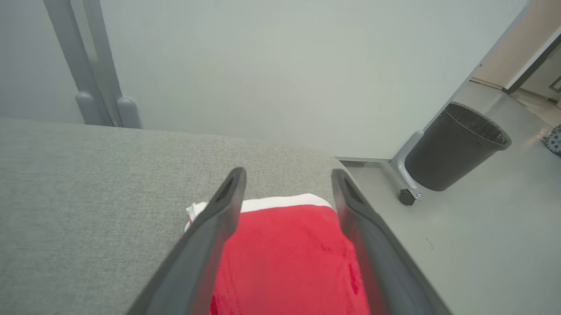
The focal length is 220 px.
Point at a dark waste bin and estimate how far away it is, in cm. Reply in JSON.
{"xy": [456, 149], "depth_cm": 78.8}
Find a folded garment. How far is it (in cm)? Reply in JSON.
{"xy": [285, 253], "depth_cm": 18.6}
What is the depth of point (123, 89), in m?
0.503
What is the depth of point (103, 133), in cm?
26.9
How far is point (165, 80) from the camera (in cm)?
50.6
